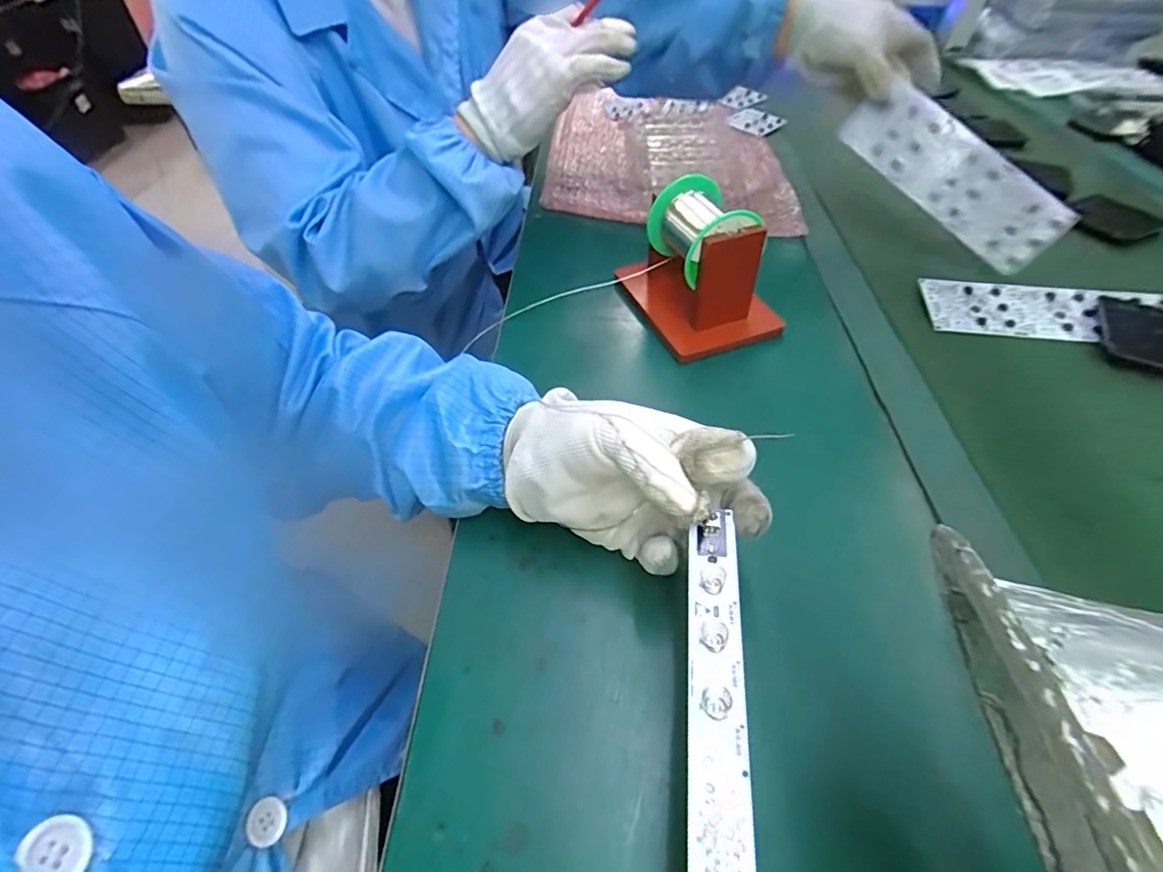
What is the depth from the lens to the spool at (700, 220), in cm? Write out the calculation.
Edges: (685, 284), (759, 216)
Physical size across the view: about 8.1 cm
Size in pixels = sqrt((759 - 685)^2 + (284 - 216)^2) = 100 px
Focal length: about 530 px
Depth = focal length * physical size / size in pixels = 530 * 8.1 / 100 = 42.9 cm
